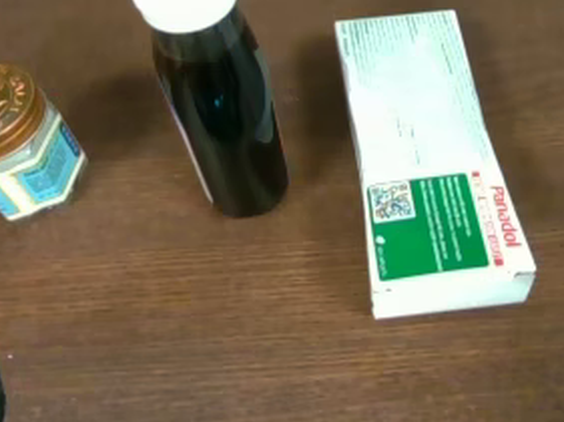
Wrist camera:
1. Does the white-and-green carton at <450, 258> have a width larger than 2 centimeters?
yes
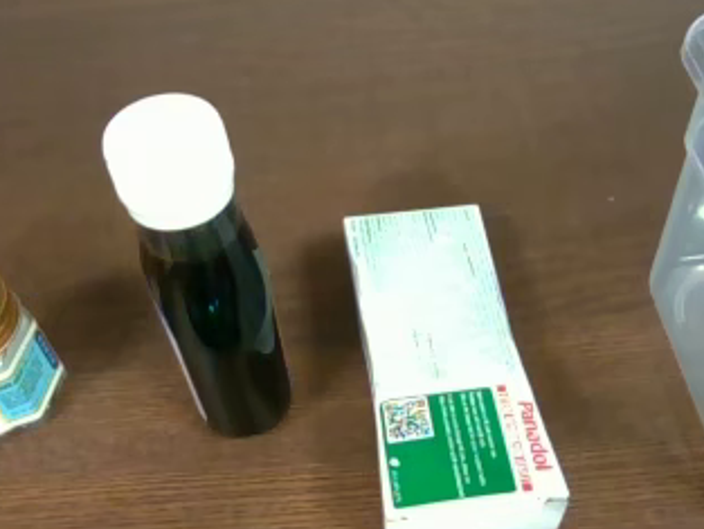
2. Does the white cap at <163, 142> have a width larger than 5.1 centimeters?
no
